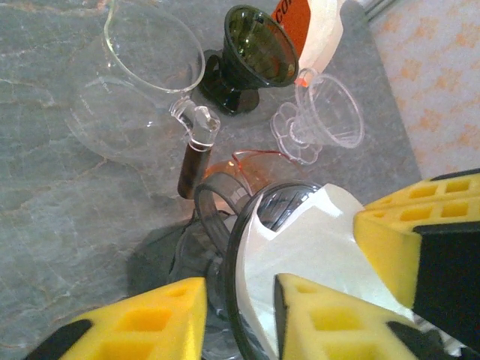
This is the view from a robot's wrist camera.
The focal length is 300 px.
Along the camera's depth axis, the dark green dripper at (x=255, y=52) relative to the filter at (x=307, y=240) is farther.
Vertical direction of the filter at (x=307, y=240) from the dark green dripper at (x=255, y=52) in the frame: down
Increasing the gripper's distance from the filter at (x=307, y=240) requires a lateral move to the left.
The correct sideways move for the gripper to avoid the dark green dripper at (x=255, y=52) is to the left.
